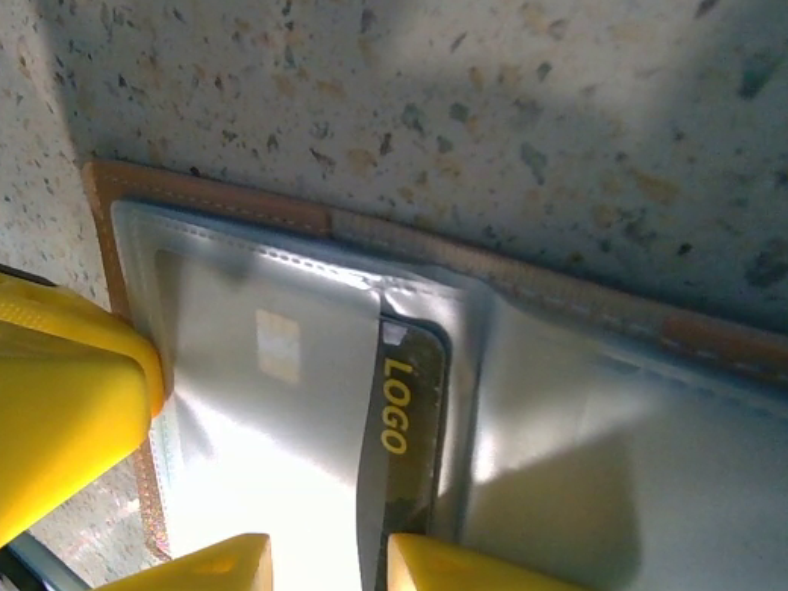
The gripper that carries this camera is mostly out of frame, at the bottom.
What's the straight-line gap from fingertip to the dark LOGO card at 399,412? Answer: 29 millimeters
